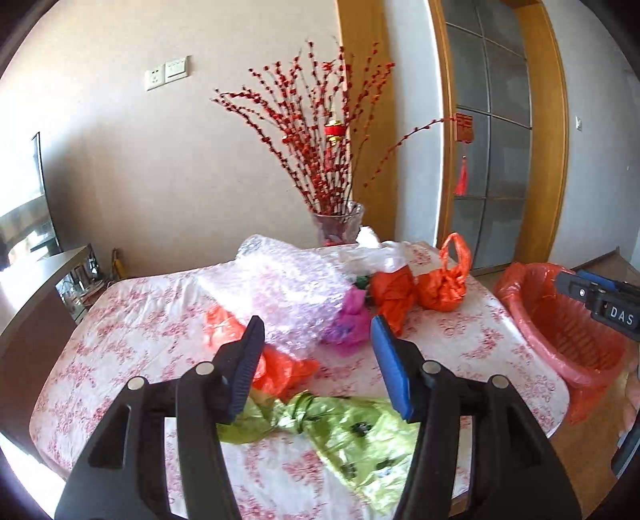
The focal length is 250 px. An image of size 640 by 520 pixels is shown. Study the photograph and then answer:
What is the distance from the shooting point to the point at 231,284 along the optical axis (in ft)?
0.904

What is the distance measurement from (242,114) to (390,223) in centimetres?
62.9

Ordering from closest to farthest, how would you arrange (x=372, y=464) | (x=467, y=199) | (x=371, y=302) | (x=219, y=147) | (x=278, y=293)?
(x=372, y=464), (x=278, y=293), (x=371, y=302), (x=219, y=147), (x=467, y=199)

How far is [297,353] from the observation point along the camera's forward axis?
0.203 m

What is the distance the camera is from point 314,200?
537mm

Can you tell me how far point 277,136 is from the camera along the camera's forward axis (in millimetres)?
693

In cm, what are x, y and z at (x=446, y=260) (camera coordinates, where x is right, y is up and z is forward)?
(14.6, 0.1, 25.5)

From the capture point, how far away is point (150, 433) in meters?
0.048

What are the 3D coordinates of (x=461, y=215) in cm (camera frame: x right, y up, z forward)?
(82.2, 26.4, 122.5)

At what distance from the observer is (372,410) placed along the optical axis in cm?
15.3

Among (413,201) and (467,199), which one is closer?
(413,201)

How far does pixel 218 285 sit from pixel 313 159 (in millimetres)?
315

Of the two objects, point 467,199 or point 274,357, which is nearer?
point 274,357

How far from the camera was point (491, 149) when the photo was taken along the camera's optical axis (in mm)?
1035

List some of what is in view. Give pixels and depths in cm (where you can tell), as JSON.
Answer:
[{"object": "bin", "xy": [567, 332]}, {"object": "dark cabinet", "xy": [36, 288]}, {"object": "crumpled orange bag", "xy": [284, 369], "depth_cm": 20.2}, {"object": "flowered cloth", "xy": [132, 320], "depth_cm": 29.3}, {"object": "screen", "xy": [24, 216]}, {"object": "green bag", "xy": [343, 428], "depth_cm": 15.6}]

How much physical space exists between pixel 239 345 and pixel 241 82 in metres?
0.806

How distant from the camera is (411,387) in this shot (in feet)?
0.224

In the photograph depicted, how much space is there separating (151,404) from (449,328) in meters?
0.300
